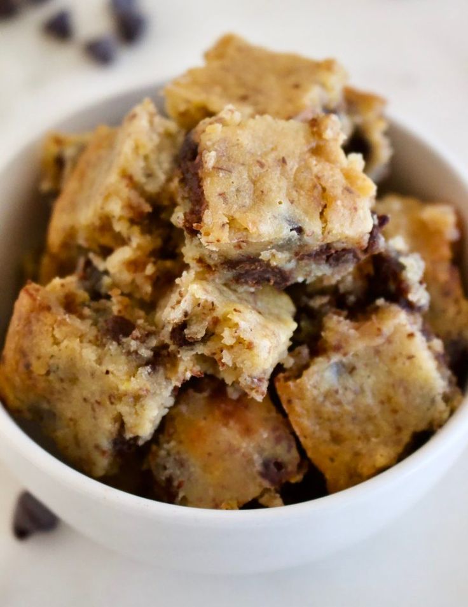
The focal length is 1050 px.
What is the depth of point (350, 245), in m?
0.216
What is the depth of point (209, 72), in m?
0.255
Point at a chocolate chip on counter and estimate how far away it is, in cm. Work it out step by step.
Location: (32, 517)
Opposite edges: (15, 509), (55, 528)
Size in pixels = √((55 - 15)² + (528 - 509)²) = 44 px
Physical size ≈ 1.1 cm
Depth = focal length × physical size / size in pixels = 1050 × 1.1 / 44 = 26.2 cm
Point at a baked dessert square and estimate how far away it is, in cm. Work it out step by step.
Location: (274, 200)
Opposite edges: (182, 175), (375, 227)
Size in pixels = √((375 - 182)² + (227 - 175)²) = 200 px
Physical size ≈ 4.1 cm
Depth = focal length × physical size / size in pixels = 1050 × 4.1 / 200 = 21.5 cm
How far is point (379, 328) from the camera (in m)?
0.226
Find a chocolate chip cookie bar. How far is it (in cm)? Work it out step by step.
Location: (120, 206)
Opposite edges: (114, 282), (147, 99)
Size in pixels = √((147 - 114)² + (282 - 99)²) = 186 px
Physical size ≈ 4.2 cm
Depth = focal length × physical size / size in pixels = 1050 × 4.2 / 186 = 23.7 cm
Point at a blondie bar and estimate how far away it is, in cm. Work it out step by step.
Location: (367, 392)
Opposite edges: (309, 457), (422, 329)
Size in pixels = √((422 - 309)² + (457 - 329)²) = 171 px
Physical size ≈ 3.7 cm
Depth = focal length × physical size / size in pixels = 1050 × 3.7 / 171 = 22.7 cm
